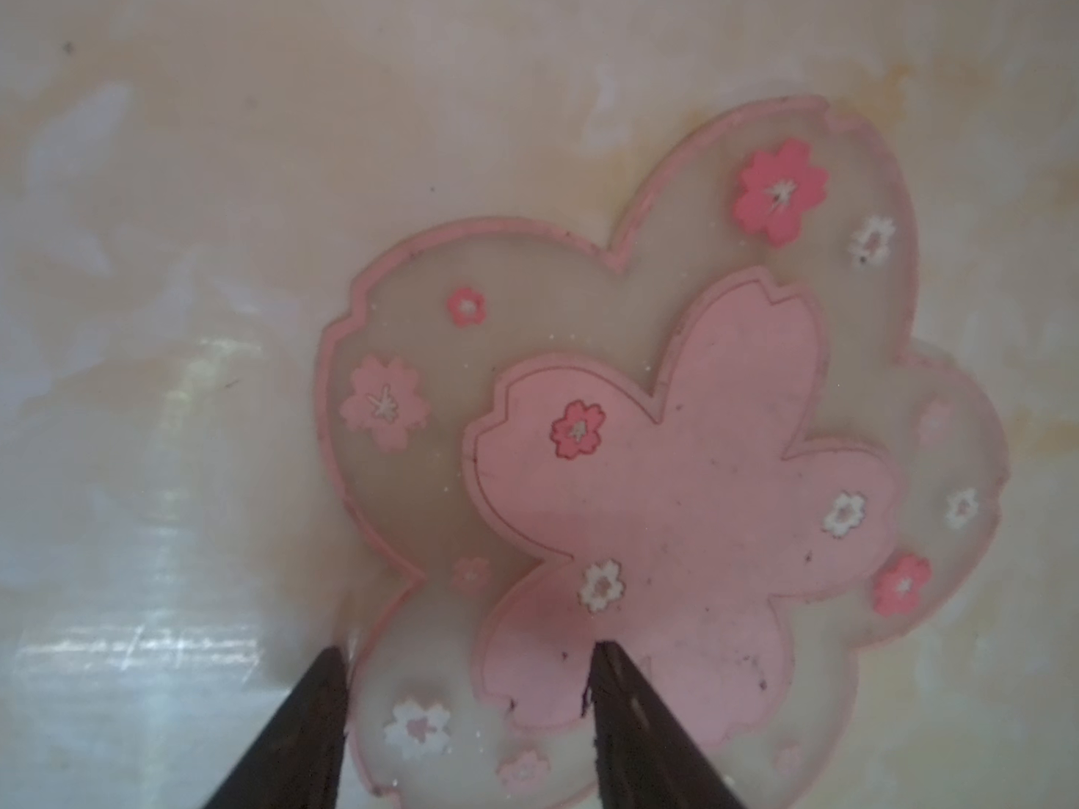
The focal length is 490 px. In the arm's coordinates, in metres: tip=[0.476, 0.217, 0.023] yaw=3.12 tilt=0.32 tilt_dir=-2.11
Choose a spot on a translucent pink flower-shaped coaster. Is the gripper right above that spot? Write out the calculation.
Translucent pink flower-shaped coaster: at (649, 445)
Where the gripper would land: (458, 647)
Offset right in the picture ~ 0.039 m
Offset up in the picture ~ 0.039 m
Picture right, in the arm's axes = (cos(yaw), sin(yaw)) = (cos(3.12), sin(3.12)) = (-1.000, 0.022)
Picture up, in the arm's axes = (-sin(yaw), cos(yaw)) = (-0.022, -1.000)
Move = offset right * picture right + offset up * picture up = 0.039 * (-1.000, 0.022) + 0.039 * (-0.022, -1.000) = (-0.040, -0.038) m
Target = tip + move = (0.476, 0.217) + (-0.040, -0.038) = (0.436, 0.179) m
Length of the move = sqrt((-0.040)**2 + (-0.038)**2) = 0.055 m
Lined up (within 0.02 m)? 0.055 >= 0.02, so no
